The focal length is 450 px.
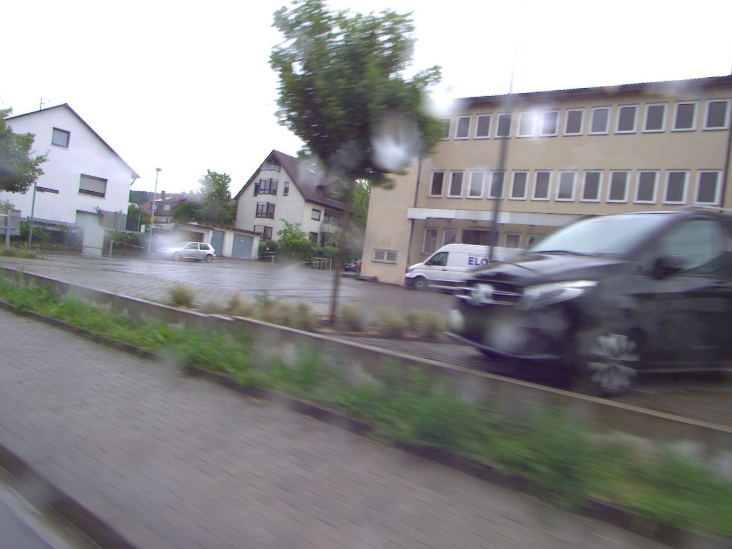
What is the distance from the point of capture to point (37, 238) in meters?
29.4

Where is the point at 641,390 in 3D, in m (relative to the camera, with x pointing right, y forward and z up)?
(2.81, 4.46, -1.15)

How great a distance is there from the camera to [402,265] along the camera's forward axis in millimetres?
26385

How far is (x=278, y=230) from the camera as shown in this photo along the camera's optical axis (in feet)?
177

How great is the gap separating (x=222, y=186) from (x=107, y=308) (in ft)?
171

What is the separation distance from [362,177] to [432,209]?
21150 mm

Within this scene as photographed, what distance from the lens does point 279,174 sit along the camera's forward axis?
54.2m

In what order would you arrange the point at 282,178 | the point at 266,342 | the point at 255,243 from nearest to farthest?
the point at 266,342 < the point at 255,243 < the point at 282,178

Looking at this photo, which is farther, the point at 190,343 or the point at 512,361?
the point at 190,343

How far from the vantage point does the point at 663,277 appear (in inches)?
161

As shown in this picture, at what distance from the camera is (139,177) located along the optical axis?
38121mm

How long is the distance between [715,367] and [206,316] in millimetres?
6279

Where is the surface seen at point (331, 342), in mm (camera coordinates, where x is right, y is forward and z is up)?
(-375, 4907, -708)

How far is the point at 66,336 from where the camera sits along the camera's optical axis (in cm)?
675

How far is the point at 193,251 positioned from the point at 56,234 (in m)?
8.17

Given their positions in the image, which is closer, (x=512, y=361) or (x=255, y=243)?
(x=512, y=361)

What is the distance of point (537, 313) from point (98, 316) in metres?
6.53

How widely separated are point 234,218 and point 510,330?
213 feet

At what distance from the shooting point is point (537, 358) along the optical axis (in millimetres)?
3974

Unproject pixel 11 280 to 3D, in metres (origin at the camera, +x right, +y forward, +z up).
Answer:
(-7.50, 9.94, -0.13)

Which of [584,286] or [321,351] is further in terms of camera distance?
[321,351]

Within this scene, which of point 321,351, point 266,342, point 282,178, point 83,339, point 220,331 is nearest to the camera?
point 321,351

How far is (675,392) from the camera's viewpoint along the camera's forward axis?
4.57 m
